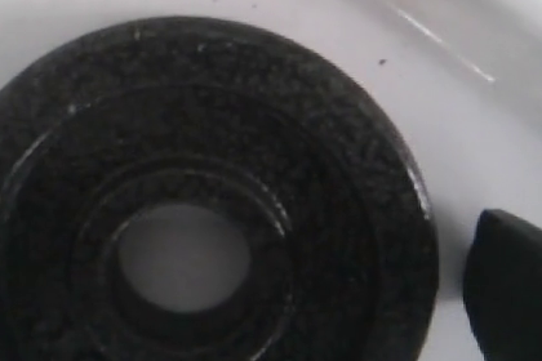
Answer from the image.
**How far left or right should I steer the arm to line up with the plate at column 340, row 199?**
23 millimetres right to line up with the plate at column 340, row 199.

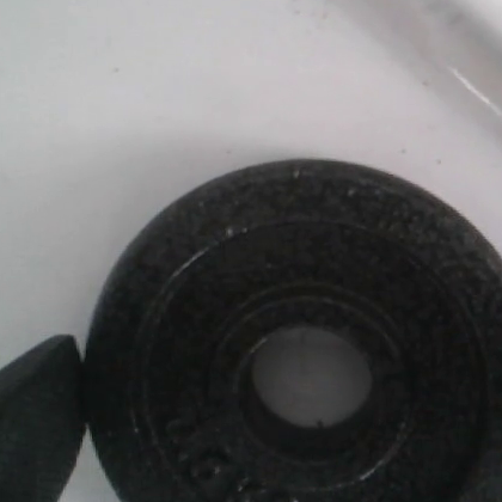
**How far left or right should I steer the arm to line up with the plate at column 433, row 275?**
18 millimetres right to line up with the plate at column 433, row 275.

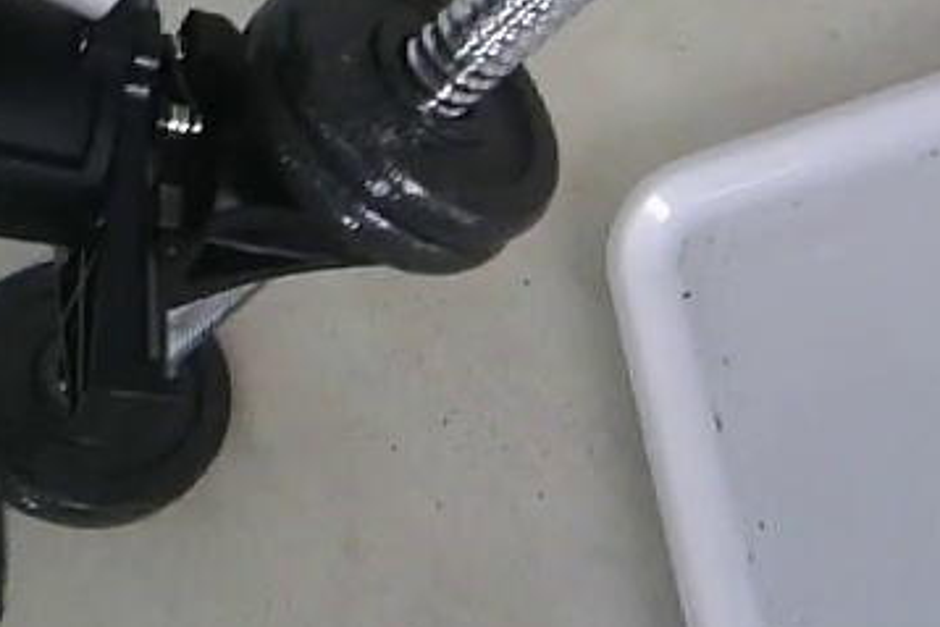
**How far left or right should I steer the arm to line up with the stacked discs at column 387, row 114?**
30 millimetres left to line up with the stacked discs at column 387, row 114.

